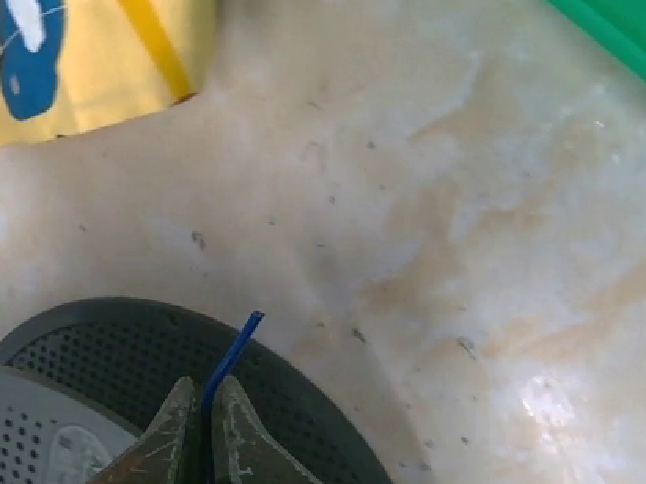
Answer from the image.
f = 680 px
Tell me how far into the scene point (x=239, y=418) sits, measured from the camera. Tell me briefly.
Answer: 11.1 cm from the camera.
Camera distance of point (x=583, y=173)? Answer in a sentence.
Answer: Its depth is about 17.0 cm.
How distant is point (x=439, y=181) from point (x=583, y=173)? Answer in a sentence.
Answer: It comes to 3.3 cm.
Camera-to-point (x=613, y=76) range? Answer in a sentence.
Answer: The camera is 16.4 cm from point (x=613, y=76).
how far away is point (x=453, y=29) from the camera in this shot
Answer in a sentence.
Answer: The depth is 17.3 cm.
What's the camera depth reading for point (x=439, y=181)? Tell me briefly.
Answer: About 18.1 cm.
